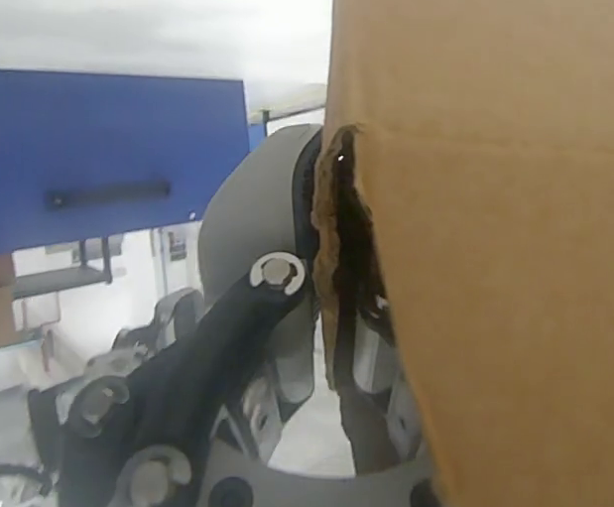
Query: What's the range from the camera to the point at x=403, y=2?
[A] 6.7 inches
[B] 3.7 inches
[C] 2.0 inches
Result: B
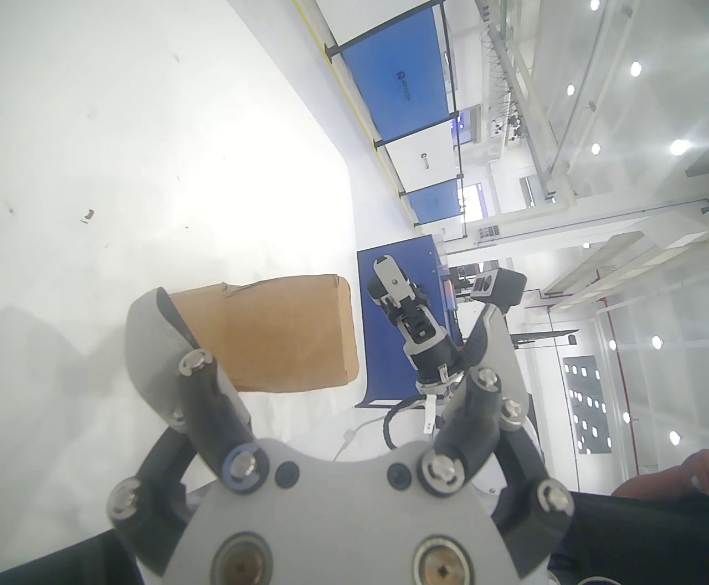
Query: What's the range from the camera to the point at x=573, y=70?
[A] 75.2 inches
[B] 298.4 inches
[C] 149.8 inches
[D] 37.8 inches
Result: C
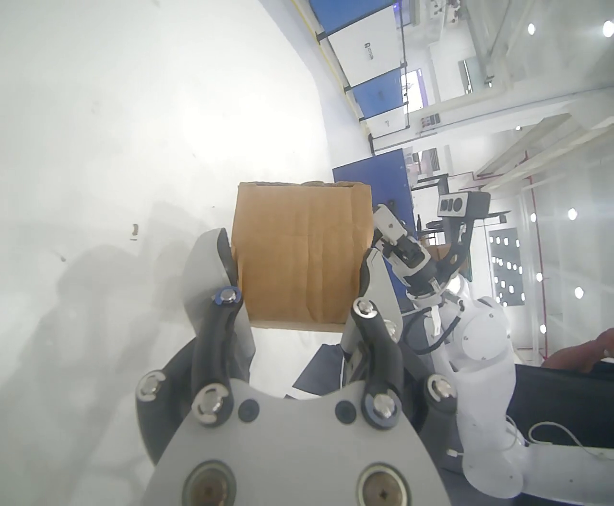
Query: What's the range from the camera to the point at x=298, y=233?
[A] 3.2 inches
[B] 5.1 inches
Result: B
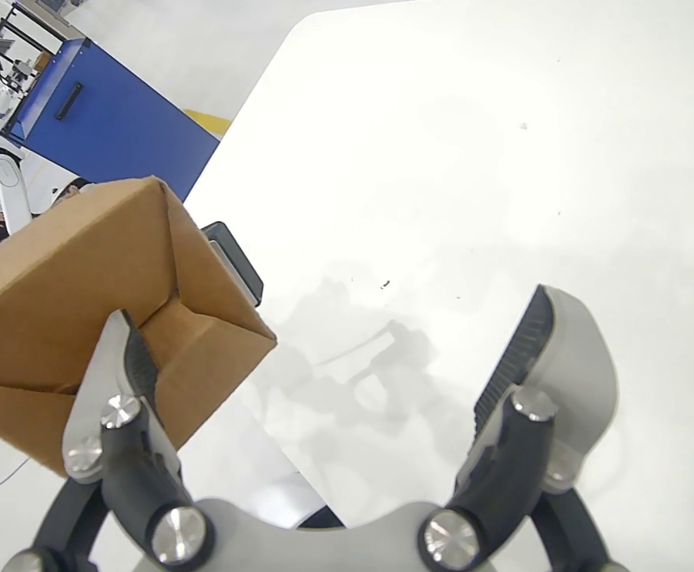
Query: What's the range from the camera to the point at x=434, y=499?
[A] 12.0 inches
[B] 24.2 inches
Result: A
